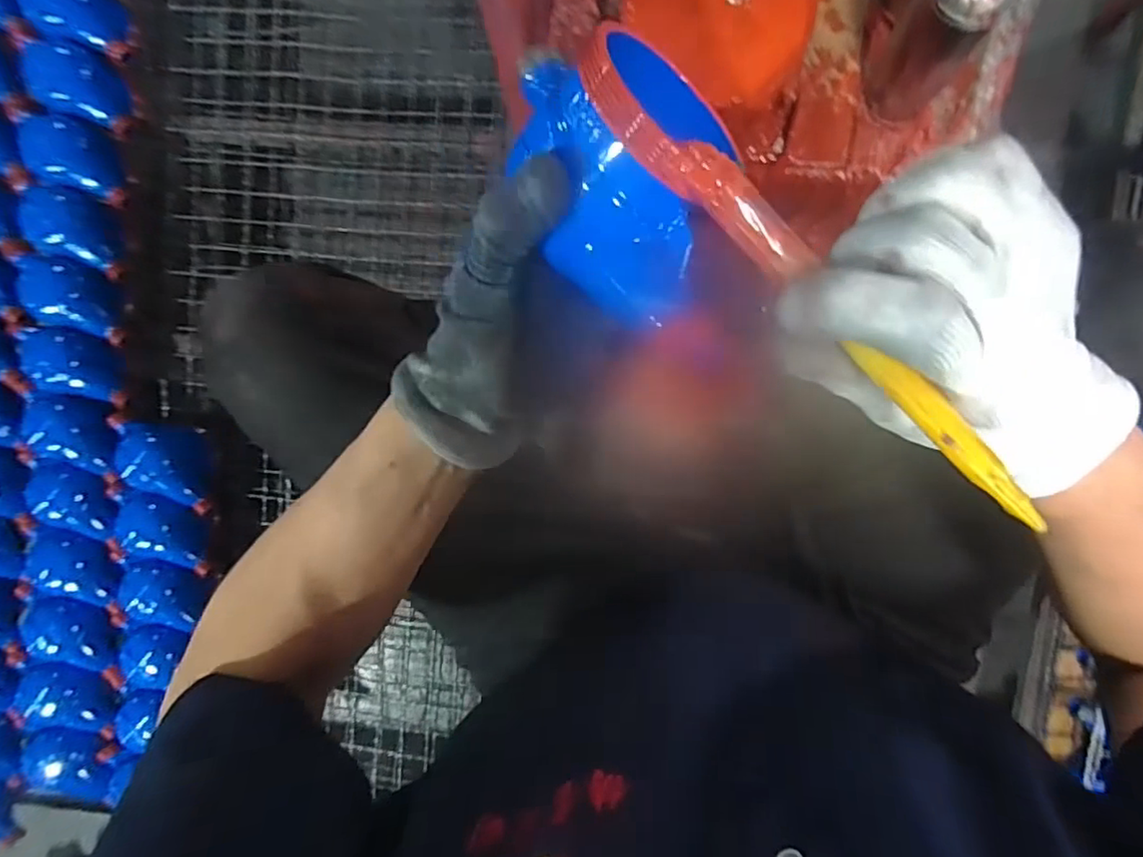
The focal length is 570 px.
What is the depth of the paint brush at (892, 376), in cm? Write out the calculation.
Opposite edges: (670, 144), (1043, 520)
Physical size across the view ≈ 17.1 cm
Size in pixels = √((1043 − 670)² + (520 − 144)²) = 530 px
Distance from the camera = focal length × physical size ÷ size in pixels = 570 × 17.1 ÷ 530 = 18.4 cm
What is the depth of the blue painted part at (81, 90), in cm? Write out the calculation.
Opposite edges: (18, 65), (131, 100)
Physical size across the view ≈ 13.9 cm
Size in pixels = √((131 − 18)² + (100 − 65)²) = 118 px
Distance from the camera = focal length × physical size ÷ size in pixels = 570 × 13.9 ÷ 118 = 67.1 cm
